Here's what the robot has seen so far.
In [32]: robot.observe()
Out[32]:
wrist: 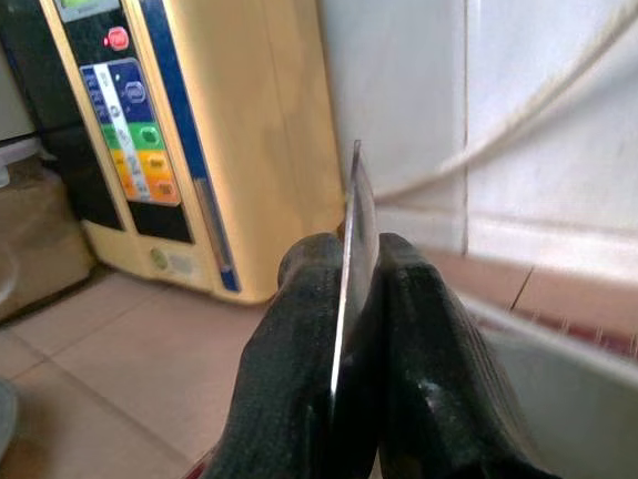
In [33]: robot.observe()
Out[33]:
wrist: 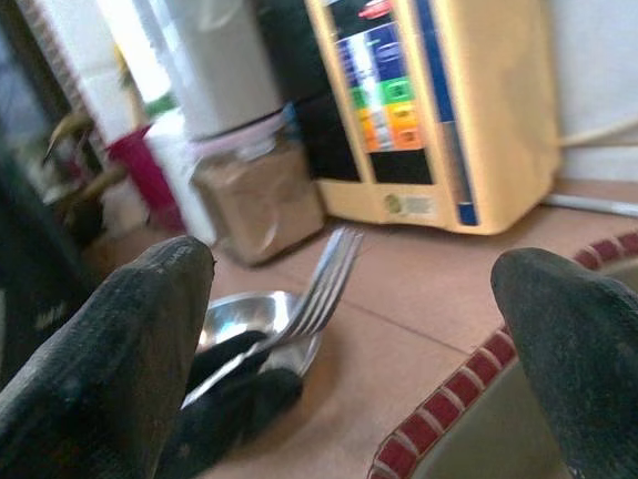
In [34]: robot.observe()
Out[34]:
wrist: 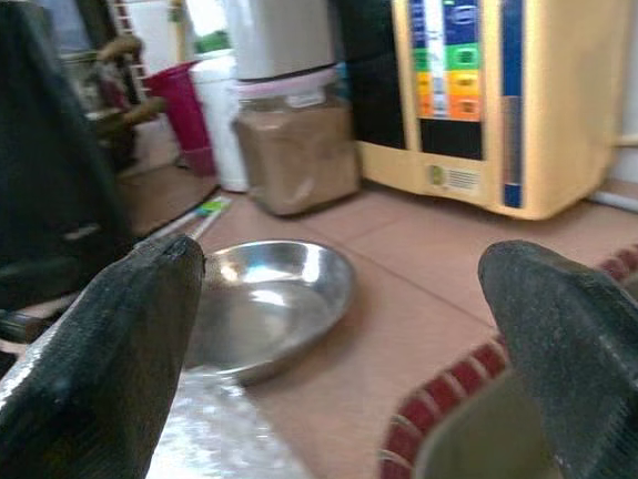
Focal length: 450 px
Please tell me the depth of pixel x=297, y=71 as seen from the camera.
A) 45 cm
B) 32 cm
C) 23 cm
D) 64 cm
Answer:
A
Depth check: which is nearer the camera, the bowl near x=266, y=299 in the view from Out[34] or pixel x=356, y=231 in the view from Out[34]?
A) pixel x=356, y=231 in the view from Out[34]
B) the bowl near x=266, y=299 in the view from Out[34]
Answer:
B
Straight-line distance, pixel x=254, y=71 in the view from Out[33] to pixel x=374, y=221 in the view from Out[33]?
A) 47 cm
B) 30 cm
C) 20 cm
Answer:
C
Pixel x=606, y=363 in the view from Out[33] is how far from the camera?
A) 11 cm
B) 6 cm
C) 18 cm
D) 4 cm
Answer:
B
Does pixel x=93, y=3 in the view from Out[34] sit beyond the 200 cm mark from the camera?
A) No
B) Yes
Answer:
A
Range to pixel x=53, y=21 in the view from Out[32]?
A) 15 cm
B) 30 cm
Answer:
B
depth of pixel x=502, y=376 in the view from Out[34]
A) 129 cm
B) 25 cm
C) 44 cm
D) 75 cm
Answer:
B
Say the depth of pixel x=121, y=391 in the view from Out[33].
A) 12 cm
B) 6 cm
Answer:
B
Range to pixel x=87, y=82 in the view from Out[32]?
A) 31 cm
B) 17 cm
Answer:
A
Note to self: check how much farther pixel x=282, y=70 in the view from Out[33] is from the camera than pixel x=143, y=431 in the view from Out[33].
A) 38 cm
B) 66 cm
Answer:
A
